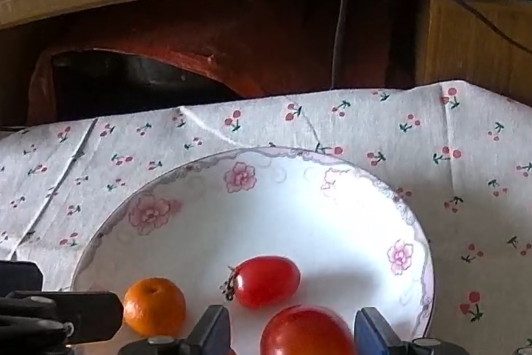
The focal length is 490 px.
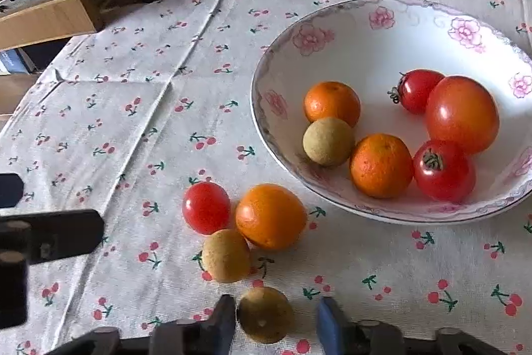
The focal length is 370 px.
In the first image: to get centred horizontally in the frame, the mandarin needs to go right.
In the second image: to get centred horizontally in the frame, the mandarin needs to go left.
